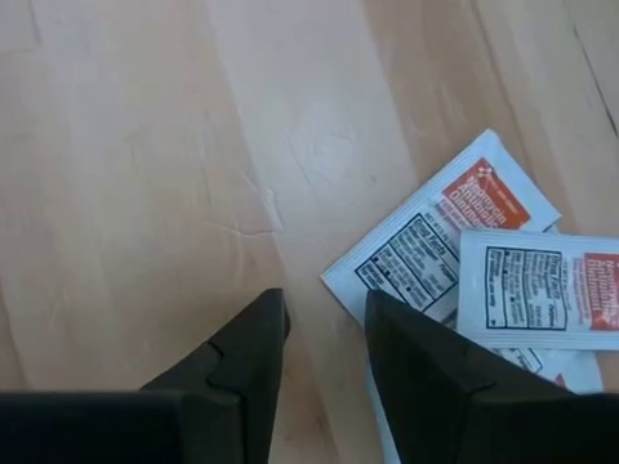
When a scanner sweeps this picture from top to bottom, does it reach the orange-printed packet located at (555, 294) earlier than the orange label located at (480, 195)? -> no
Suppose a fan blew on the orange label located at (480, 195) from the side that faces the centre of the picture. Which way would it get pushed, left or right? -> right
